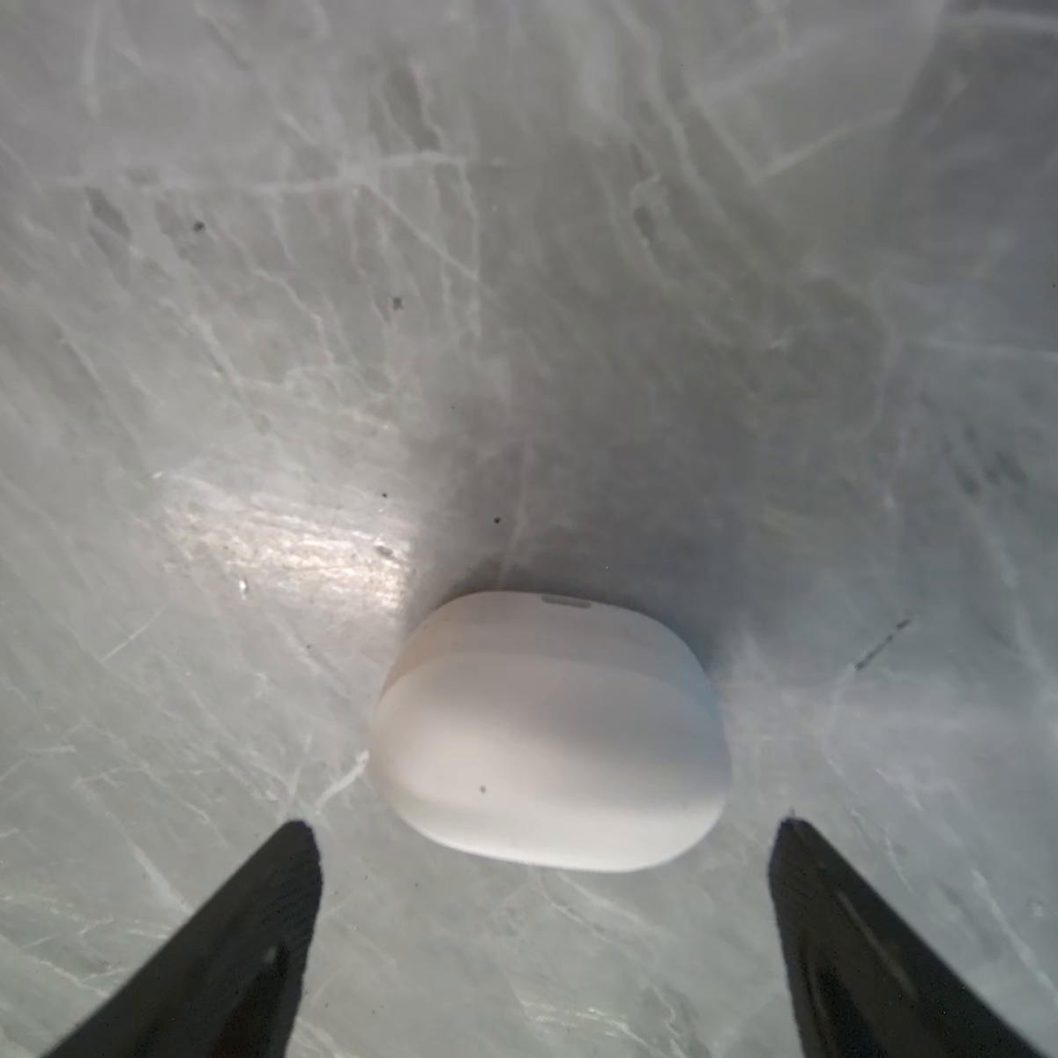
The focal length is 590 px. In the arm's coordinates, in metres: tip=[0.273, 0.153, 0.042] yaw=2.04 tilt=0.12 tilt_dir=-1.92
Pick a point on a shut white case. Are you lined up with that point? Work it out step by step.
Shut white case: at (551, 733)
Going straight down, the gripper lands at: (538, 845)
Offset right in the image ~ 0.002 m
Offset up in the image ~ 0.018 m
Image right, in the arm's axes = (cos(yaw), sin(yaw)) = (cos(2.04), sin(2.04)) = (-0.452, 0.892)
Image up, in the arm's axes = (-sin(yaw), cos(yaw)) = (-0.892, -0.452)
Move = offset right * image right + offset up * image up = 0.002 * (-0.452, 0.892) + 0.018 * (-0.892, -0.452) = (-0.017, -0.006) m
New position = tip + move = (0.273, 0.153) + (-0.017, -0.006) = (0.256, 0.147) m
Distance to move = sqrt((-0.017)**2 + (-0.006)**2) = 0.018 m
Lined up (within 0.02 m)? 0.018 < 0.02, so yes
